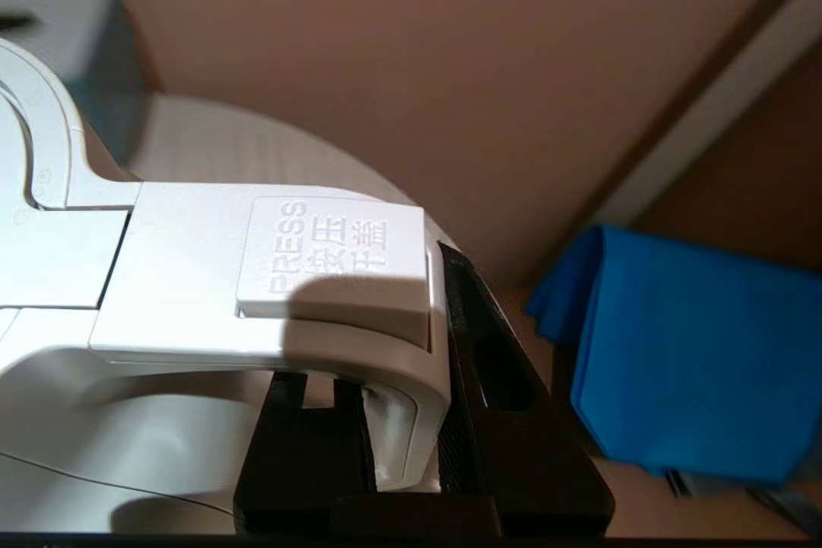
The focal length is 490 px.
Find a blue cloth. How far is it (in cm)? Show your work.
Pixel: (702, 351)
Edges: (649, 471), (700, 247)
Apparent size = √((700 - 649)² + (471 - 247)²) = 230 px
Actual size ≈ 24.2 cm
Depth = focal length × actual size / apparent size = 490 × 24.2 / 230 = 51.6 cm
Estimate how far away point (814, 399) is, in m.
0.518
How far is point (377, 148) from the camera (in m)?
0.486
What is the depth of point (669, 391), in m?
0.496
